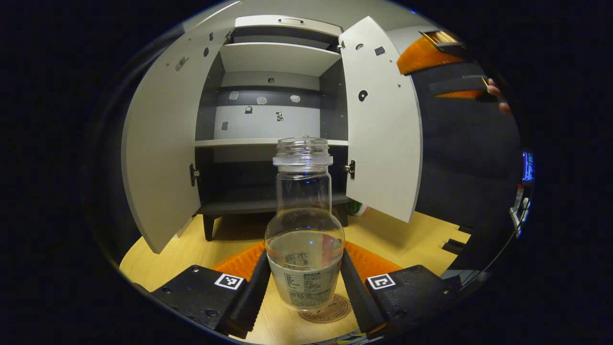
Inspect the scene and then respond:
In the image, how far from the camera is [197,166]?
0.332 metres

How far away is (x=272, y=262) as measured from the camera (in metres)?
0.098

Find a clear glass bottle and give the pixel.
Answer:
(304, 230)

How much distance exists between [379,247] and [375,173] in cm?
23.4

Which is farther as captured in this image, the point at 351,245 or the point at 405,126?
the point at 405,126

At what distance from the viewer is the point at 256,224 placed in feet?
1.595

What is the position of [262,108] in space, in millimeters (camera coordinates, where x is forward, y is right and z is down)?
(594, -191, -332)

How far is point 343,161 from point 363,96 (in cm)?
24.7

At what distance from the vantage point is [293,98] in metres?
0.628

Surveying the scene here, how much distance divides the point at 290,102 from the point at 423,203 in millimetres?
1024

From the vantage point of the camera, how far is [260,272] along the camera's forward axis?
8.8cm

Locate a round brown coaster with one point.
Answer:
[335, 312]

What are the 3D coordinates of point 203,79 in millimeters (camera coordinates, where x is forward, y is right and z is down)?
(270, -283, -302)

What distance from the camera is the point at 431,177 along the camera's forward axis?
0.741 m

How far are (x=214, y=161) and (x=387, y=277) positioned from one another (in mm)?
630

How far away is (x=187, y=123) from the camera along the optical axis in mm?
248

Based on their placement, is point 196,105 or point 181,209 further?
point 196,105

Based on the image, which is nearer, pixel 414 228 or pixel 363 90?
pixel 363 90

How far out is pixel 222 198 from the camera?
42.6 centimetres
